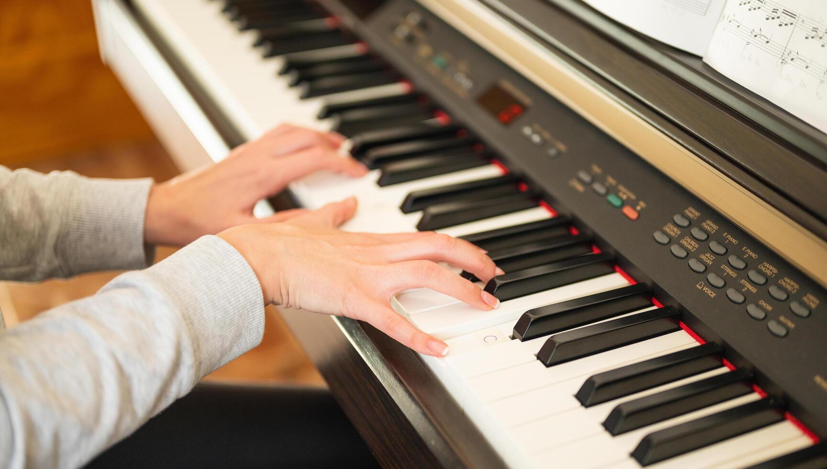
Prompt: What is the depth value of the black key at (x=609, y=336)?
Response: 63 centimetres

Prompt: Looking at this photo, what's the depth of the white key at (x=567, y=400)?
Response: 60 centimetres

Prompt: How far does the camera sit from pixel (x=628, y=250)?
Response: 68 centimetres

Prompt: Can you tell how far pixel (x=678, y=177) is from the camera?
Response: 67 centimetres

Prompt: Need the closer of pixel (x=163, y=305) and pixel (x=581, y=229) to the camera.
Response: Pixel (x=163, y=305)

